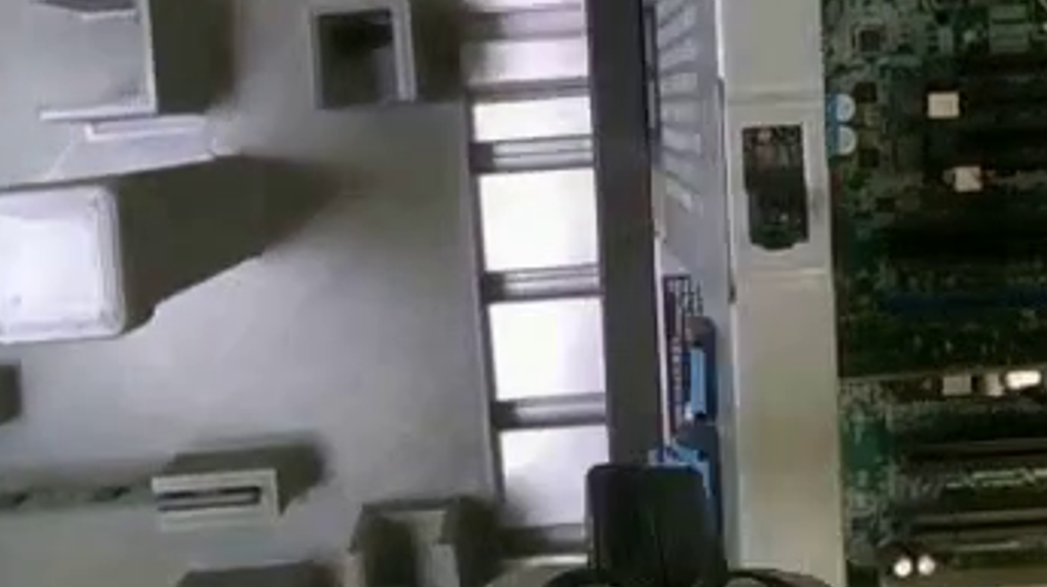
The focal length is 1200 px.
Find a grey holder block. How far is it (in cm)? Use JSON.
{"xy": [80, 257], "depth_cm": 21.9}
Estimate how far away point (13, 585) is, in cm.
35.6
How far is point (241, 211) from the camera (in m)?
0.331
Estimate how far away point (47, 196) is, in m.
0.219
